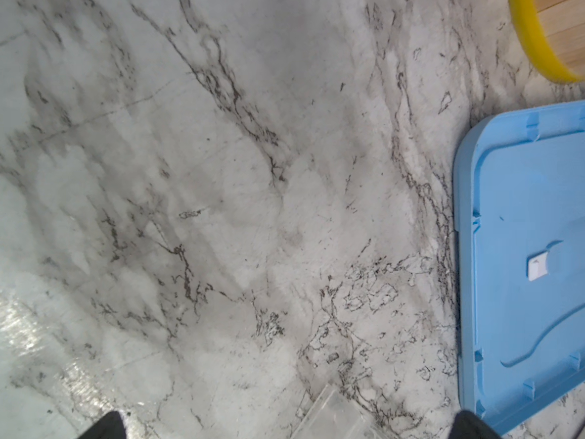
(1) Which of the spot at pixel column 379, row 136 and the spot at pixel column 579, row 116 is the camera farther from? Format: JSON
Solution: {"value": "spot at pixel column 579, row 116"}
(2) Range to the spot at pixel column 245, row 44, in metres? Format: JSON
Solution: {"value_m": 0.174}
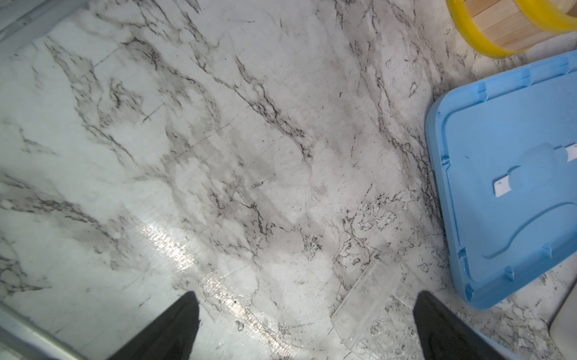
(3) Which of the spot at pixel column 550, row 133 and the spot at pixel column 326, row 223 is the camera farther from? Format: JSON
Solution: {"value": "spot at pixel column 550, row 133"}
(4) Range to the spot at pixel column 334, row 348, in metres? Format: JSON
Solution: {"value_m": 0.226}
